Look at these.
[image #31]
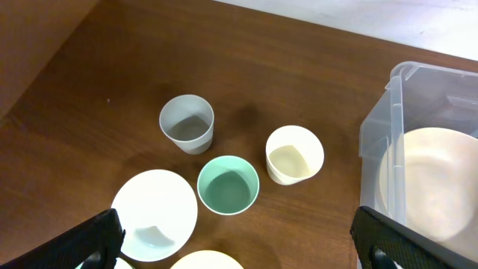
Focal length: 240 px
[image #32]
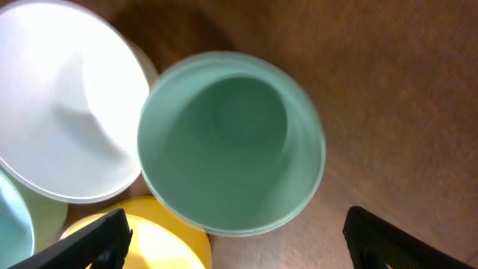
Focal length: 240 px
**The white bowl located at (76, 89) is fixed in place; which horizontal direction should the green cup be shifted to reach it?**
Left

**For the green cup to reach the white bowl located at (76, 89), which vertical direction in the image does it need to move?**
Up

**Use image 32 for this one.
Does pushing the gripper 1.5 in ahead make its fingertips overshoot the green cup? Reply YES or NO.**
NO

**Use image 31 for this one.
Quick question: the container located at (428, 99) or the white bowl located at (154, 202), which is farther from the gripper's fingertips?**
The container

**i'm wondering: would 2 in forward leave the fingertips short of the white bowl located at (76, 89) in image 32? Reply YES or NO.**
YES

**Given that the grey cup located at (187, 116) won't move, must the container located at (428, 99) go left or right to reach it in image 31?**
Left

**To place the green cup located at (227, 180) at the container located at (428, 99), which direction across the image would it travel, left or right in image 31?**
Right

